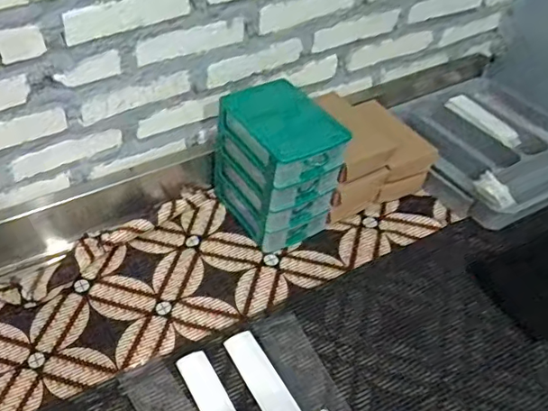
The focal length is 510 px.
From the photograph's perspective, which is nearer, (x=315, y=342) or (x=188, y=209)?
(x=315, y=342)

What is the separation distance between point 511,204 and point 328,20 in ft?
1.498

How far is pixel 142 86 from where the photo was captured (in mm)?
835

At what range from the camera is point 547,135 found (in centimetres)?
121.7

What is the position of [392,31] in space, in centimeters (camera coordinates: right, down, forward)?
(22.1, -33.5, 112.6)

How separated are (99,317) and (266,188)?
1.129 ft

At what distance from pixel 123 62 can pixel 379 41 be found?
55.0cm

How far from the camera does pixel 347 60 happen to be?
3.595ft

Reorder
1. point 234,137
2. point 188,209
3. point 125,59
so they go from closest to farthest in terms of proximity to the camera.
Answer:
point 125,59
point 234,137
point 188,209

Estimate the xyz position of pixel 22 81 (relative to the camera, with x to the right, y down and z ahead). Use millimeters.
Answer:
(-363, -179, 705)

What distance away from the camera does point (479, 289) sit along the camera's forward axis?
2.997 ft

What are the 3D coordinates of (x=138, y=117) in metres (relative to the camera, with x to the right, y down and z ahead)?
(-0.235, -0.149, 0.868)

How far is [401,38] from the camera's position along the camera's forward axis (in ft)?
3.798

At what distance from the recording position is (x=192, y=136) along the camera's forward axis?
974mm

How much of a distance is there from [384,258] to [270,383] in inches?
13.77

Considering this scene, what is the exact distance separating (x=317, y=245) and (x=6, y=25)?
607 mm

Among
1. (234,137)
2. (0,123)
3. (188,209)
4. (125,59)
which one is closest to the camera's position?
(0,123)

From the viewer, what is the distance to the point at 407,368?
2.545ft

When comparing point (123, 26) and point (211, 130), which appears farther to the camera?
point (211, 130)

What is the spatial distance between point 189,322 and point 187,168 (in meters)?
0.397

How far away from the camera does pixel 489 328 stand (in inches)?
33.17

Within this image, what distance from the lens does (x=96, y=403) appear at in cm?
66.2

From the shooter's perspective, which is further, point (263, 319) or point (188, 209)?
point (188, 209)
